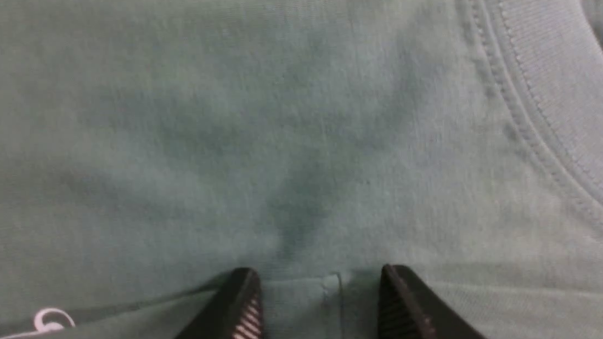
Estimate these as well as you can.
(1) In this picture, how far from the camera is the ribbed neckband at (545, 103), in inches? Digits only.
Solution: 4.7
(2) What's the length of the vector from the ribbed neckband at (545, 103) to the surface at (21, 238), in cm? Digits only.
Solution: 12.7
